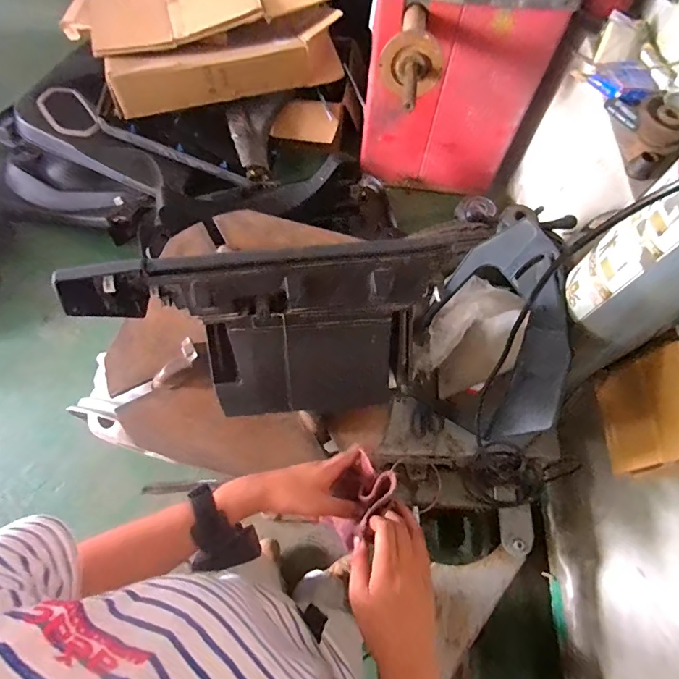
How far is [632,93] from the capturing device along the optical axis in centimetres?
114.6

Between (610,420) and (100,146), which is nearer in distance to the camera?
(610,420)

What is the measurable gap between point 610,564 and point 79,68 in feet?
8.01

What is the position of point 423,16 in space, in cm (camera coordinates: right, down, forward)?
(25.1, -97.2, 129.3)

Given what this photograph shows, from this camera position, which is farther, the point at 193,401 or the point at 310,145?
the point at 310,145

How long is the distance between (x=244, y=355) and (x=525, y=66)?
1378mm

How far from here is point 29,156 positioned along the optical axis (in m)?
1.62

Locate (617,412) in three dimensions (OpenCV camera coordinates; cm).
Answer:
(52.2, 13.8, 80.7)

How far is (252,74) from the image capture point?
144.1 cm

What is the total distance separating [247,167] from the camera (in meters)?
1.64

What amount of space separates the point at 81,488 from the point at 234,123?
139.2 cm

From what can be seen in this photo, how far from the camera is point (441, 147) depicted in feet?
5.44

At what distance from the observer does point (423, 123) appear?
160.2cm

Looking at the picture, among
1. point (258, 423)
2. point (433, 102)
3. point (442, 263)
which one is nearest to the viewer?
point (442, 263)

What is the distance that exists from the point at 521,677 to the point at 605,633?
1.921ft

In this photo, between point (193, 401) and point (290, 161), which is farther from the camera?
point (290, 161)

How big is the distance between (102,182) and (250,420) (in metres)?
1.42

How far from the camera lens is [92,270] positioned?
1.621 ft

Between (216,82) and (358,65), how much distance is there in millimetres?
772

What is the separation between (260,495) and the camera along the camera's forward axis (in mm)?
447

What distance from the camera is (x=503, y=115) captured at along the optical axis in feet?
4.96

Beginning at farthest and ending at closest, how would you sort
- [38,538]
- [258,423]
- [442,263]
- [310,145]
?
[310,145] > [258,423] > [442,263] > [38,538]

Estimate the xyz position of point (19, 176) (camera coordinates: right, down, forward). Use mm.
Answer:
(-1208, -613, 1622)
